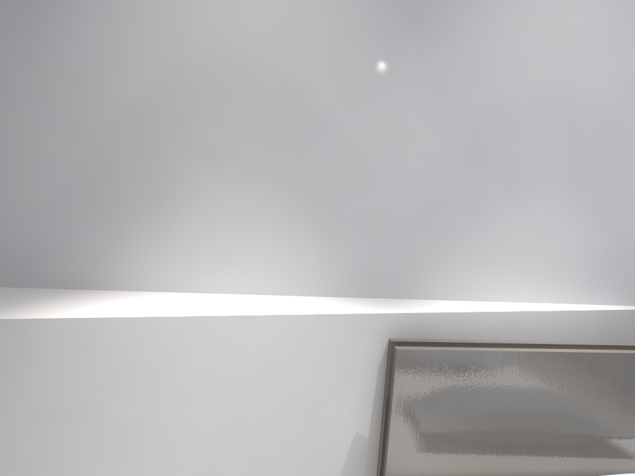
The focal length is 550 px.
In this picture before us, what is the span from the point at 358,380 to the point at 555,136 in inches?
37.8

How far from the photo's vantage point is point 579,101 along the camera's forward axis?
1.69 m

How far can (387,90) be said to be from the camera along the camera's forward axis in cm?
161

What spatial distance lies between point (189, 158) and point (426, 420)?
1.01m

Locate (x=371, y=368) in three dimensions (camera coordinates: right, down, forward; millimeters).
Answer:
(160, 385, 1623)

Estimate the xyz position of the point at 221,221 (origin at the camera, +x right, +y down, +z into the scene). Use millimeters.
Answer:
(-284, -48, 1618)

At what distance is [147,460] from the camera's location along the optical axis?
4.94 feet

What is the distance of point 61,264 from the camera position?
158 cm

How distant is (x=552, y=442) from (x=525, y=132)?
94 cm

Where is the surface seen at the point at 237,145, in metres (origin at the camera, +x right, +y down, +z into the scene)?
(-0.23, -0.26, 1.58)

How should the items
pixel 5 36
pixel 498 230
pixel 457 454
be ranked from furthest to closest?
1. pixel 498 230
2. pixel 457 454
3. pixel 5 36

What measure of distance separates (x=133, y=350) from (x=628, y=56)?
1685 millimetres

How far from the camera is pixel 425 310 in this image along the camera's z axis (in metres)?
1.65

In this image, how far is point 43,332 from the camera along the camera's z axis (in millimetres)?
1370

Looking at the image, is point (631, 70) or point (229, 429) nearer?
point (229, 429)

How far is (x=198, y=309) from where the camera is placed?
151 cm

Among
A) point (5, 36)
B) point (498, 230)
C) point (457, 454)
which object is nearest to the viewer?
point (5, 36)

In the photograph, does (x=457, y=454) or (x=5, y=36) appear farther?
(x=457, y=454)

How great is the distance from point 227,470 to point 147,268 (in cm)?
63

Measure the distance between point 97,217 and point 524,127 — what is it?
4.26 feet

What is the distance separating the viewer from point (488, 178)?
1702 millimetres

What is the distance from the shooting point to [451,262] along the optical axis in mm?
1743

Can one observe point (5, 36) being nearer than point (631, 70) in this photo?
Yes
